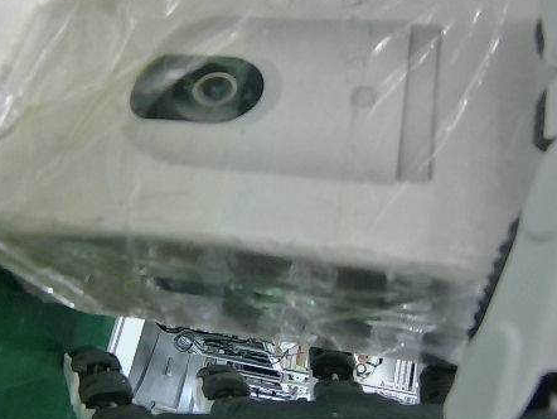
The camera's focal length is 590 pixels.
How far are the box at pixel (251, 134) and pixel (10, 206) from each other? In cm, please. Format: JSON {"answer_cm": 6.1}
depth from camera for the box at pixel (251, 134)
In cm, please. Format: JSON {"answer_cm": 14.6}
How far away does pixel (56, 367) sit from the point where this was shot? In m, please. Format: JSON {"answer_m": 0.223}
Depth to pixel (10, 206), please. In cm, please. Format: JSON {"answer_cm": 14.3}
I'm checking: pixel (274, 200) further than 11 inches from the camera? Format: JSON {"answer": false}
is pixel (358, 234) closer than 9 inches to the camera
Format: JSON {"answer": true}
